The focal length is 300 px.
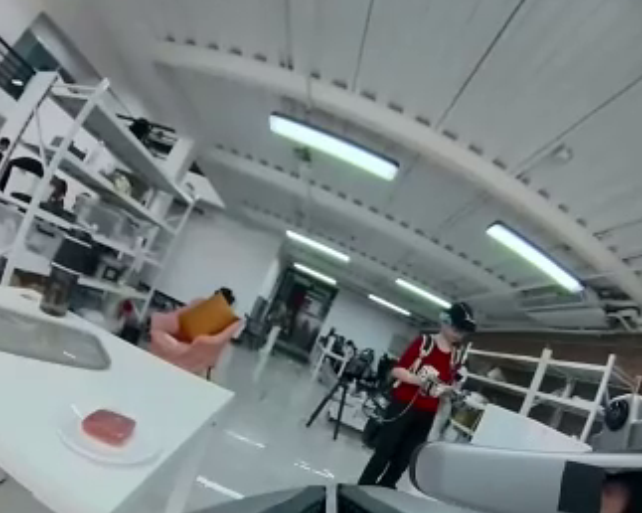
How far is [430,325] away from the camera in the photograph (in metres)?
4.956

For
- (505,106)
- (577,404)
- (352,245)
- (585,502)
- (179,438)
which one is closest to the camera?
(585,502)

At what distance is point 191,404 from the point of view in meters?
0.577

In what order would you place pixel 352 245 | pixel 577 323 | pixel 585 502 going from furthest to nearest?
pixel 352 245
pixel 577 323
pixel 585 502

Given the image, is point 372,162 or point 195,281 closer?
point 372,162

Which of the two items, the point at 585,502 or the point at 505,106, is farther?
the point at 505,106

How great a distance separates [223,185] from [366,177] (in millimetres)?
2763

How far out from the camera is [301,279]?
5173mm

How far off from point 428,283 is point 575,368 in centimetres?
268.7

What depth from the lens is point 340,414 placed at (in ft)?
9.917

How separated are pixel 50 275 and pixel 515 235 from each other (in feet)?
10.078

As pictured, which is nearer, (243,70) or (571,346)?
(243,70)

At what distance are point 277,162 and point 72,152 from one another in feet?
8.652

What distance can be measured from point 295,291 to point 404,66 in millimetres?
3786

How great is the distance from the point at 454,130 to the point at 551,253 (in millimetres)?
1880

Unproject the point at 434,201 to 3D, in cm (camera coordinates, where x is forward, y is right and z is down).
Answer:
(339.0, 127.6, -65.7)

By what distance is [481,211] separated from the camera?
3.066 meters

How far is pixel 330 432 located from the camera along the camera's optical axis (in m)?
3.038

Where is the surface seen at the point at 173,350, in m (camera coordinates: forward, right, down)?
(2.243, -1.216, 0.726)

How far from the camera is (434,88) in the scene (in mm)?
2053

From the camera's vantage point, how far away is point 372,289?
5.045 meters

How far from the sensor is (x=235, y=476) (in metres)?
1.537

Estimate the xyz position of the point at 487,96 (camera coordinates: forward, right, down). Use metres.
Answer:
(1.873, 1.096, -1.136)
